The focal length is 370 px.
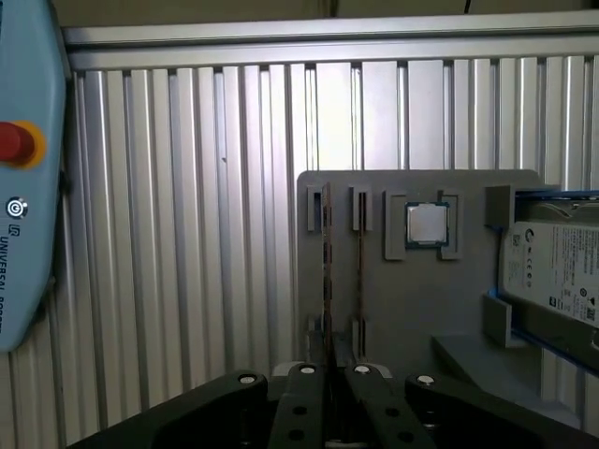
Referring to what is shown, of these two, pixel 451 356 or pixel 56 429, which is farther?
pixel 56 429

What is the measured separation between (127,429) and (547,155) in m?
0.360

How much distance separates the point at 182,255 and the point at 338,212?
0.142 m

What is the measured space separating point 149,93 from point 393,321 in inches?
11.41

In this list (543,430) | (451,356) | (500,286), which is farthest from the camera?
(500,286)

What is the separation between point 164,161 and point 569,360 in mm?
336

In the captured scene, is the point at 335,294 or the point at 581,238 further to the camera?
the point at 335,294

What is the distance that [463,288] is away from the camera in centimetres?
31.7

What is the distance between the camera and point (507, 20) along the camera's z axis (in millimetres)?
308

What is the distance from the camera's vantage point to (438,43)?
0.312m

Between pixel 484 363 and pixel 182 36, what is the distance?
0.354 meters

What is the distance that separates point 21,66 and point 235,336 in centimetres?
27.4

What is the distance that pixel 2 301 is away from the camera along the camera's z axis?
29.3 centimetres

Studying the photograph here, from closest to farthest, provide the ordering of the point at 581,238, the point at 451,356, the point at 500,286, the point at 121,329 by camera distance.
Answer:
the point at 581,238 → the point at 451,356 → the point at 500,286 → the point at 121,329

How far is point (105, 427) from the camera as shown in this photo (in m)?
0.337

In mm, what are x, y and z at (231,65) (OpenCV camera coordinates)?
(-59, -140, 318)

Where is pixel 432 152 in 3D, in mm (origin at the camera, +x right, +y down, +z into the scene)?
(114, -65, 316)

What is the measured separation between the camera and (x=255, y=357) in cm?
33.0

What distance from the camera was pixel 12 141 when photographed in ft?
0.871

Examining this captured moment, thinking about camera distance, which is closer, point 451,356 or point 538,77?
point 451,356

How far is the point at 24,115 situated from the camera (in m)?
0.282

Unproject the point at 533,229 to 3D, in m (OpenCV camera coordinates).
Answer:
(0.169, 0.001, 0.265)

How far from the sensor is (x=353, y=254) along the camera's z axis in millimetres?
316
